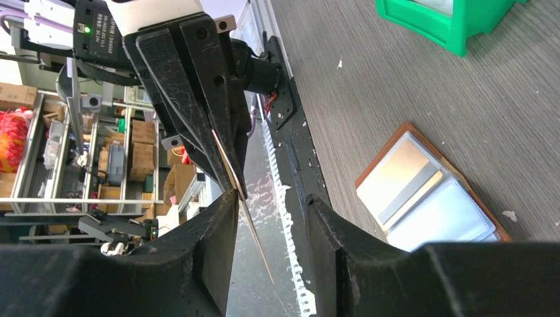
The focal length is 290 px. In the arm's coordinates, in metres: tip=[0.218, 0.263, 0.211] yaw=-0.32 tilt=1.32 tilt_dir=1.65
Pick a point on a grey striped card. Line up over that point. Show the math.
Grey striped card: pixel (396, 178)
Going straight down, the gripper lands at: (449, 209)
Offset right in the picture ≈ -0.053 m
Offset up in the picture ≈ 0.035 m
Picture right, in the arm's axes = (cos(yaw), sin(yaw)) = (cos(-0.32), sin(-0.32)) = (0.949, -0.315)
Picture up, in the arm's axes = (-sin(yaw), cos(yaw)) = (0.315, 0.949)
Move = offset right · picture right + offset up · picture up = -0.053 · (0.949, -0.315) + 0.035 · (0.315, 0.949) = (-0.039, 0.050) m
Target = tip + move = (0.218, 0.263) + (-0.039, 0.050) = (0.179, 0.313) m
Distance to move = √((-0.039)² + 0.050²) = 0.063 m
Already lined up (within 0.02 m)? 0.063 ≥ 0.02, so no
